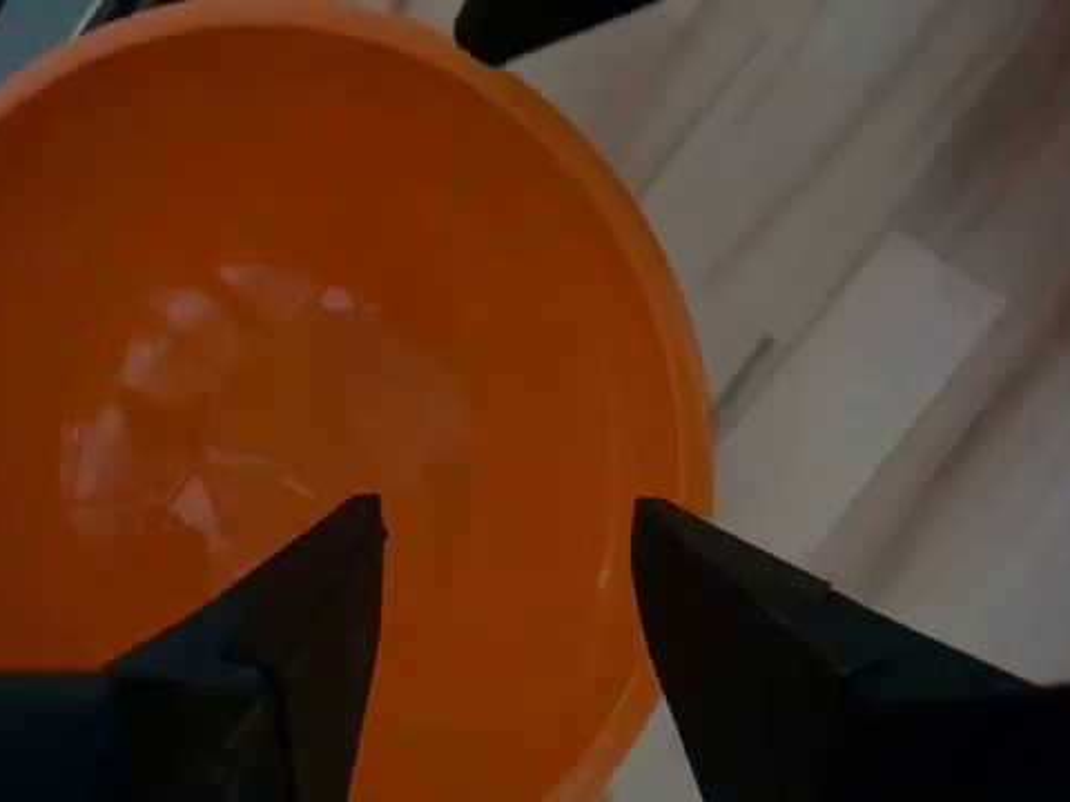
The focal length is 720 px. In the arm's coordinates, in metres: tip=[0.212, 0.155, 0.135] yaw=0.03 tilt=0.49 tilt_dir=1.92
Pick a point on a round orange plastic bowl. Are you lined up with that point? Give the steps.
Round orange plastic bowl: pixel (261, 281)
Spot straight below the gripper: (552, 512)
Gap right in the picture ≈ -0.091 m
Gap up in the picture ≈ 0.074 m
Picture right, in the arm's axes = (cos(yaw), sin(yaw)) = (cos(0.03), sin(0.03)) = (1.000, 0.030)
Picture up, in the arm's axes = (-sin(yaw), cos(yaw)) = (-0.030, 1.000)
Move = gap right · picture right + gap up · picture up = -0.091 · (1.000, 0.030) + 0.074 · (-0.030, 1.000) = (-0.093, 0.071) m
Goal = tip + move = (0.212, 0.155) + (-0.093, 0.071) = (0.119, 0.226) m
Length of the move = √((-0.093)² + 0.071²) = 0.117 m
Lined up (within 0.02 m)? 0.117 ≥ 0.02, so no
